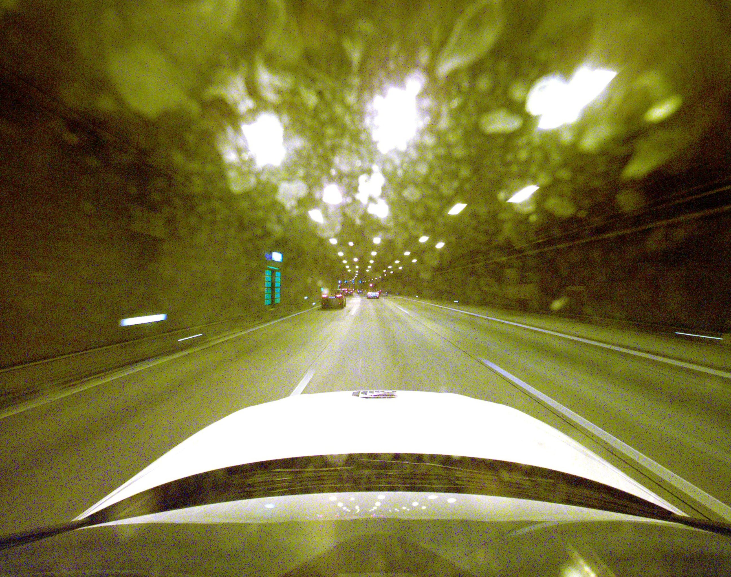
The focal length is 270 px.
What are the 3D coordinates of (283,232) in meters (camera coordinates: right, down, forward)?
(-5.54, -3.41, 17.29)

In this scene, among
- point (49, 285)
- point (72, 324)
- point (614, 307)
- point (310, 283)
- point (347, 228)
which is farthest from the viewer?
point (310, 283)

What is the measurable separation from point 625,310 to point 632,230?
2971 mm

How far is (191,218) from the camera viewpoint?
956 centimetres

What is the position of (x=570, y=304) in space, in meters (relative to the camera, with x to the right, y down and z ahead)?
(9.79, 0.83, 13.37)

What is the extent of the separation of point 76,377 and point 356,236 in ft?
50.2

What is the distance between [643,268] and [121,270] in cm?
1640

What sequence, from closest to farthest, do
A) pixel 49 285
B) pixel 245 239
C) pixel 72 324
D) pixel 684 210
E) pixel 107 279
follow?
pixel 49 285 < pixel 72 324 < pixel 107 279 < pixel 684 210 < pixel 245 239

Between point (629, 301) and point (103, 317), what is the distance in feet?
54.4

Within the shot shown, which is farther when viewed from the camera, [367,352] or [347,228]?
[347,228]

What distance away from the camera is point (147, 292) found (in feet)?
25.4

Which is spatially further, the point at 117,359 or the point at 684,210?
the point at 684,210

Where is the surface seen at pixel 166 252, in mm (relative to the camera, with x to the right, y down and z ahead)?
(-6249, -1038, 8378)

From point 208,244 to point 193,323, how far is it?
297 cm

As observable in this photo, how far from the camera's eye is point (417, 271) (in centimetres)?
5170

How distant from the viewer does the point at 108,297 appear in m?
6.58

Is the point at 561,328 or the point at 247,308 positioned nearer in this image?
the point at 561,328

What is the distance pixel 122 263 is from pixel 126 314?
1.31 meters

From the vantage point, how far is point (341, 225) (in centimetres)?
1568

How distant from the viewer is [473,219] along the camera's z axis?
1375 centimetres

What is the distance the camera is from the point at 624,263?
34.8ft

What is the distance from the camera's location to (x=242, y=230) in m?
13.4

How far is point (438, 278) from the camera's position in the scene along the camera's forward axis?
125ft
